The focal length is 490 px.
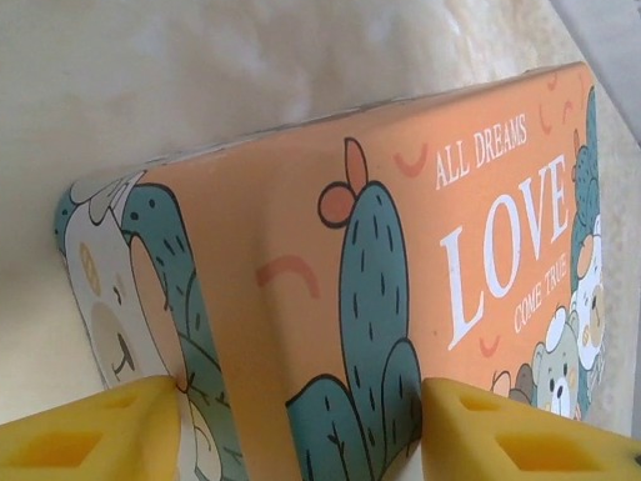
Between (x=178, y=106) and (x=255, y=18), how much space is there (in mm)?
43

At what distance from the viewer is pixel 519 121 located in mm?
126

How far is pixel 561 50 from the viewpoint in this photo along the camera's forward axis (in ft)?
1.297

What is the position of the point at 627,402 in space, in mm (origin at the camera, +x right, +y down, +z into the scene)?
(410, 217, 681)

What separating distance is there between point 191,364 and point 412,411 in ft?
0.135

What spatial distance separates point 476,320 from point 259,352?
0.061 metres

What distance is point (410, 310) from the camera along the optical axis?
0.294 feet

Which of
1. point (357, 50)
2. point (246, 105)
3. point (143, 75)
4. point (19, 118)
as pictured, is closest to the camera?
point (19, 118)

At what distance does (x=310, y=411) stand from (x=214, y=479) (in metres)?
0.034

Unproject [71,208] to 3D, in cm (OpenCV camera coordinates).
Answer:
(-5.4, -0.7, 10.3)

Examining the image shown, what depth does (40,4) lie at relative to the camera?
4.11 inches

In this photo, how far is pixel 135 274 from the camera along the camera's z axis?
0.088 metres

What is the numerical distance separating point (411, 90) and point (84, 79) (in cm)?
15.2

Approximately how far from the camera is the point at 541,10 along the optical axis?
354 millimetres

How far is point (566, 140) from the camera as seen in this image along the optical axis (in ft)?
0.515

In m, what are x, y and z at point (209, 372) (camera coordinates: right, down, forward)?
(-0.018, 0.022, 0.080)

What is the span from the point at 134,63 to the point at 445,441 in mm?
111

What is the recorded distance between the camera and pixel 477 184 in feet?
0.355

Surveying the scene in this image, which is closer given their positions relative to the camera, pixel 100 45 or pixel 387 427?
pixel 387 427

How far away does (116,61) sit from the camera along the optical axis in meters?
0.119

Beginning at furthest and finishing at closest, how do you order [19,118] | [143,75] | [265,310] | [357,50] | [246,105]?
[357,50], [246,105], [143,75], [19,118], [265,310]

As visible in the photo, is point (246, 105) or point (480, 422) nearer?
point (480, 422)

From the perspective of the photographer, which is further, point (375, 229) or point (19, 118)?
point (19, 118)
